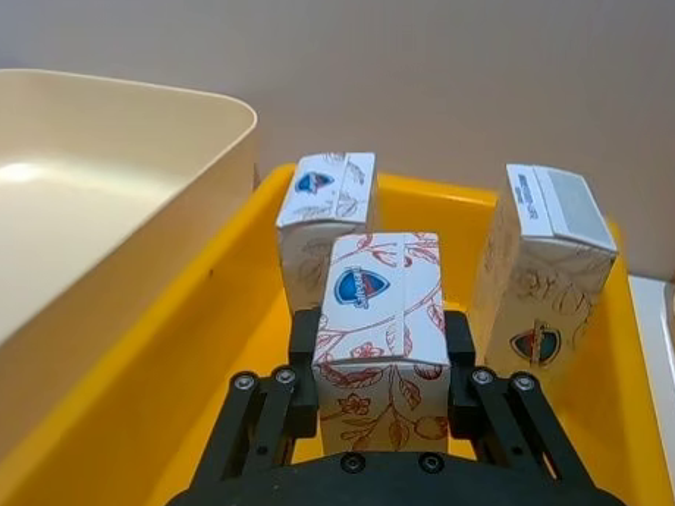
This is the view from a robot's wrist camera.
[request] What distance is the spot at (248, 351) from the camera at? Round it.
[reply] Approx. 30 centimeters
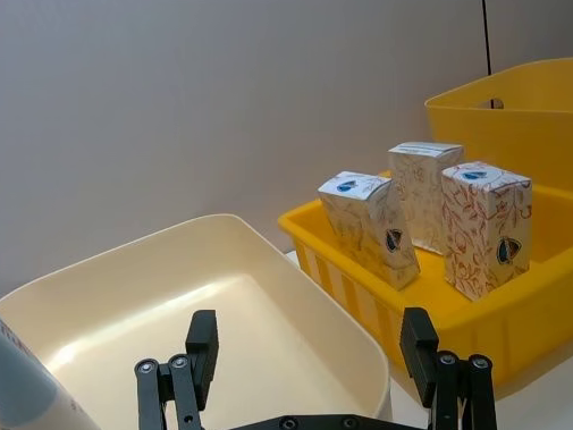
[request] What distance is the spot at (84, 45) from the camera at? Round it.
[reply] Approx. 40 centimeters
